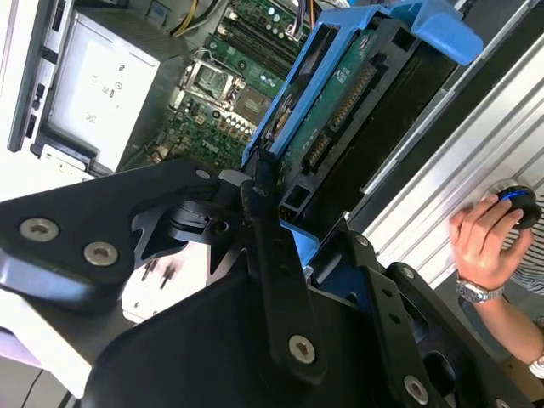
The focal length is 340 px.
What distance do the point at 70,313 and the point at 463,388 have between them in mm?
96

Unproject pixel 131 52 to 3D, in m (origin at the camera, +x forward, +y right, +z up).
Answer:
(0.302, -0.126, 0.135)

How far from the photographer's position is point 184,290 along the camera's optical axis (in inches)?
25.78

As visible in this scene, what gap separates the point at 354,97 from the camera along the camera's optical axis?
0.114 m

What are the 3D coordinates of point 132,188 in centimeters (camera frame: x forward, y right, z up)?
(9.2, -3.8, 0.4)

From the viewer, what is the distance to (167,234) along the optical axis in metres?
0.111

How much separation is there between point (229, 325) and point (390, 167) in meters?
0.295

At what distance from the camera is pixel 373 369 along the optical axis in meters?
0.076

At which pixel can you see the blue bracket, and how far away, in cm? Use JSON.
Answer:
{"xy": [353, 19], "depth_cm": 13.1}

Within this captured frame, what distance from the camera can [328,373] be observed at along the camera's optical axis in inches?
2.78

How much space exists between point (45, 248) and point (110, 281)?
1.4cm

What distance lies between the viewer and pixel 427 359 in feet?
0.327

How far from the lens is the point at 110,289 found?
0.067m

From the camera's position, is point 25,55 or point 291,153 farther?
point 25,55

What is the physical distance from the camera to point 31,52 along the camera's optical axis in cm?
29.2

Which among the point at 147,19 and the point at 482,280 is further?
the point at 482,280

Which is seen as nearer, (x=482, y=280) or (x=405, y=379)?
(x=405, y=379)
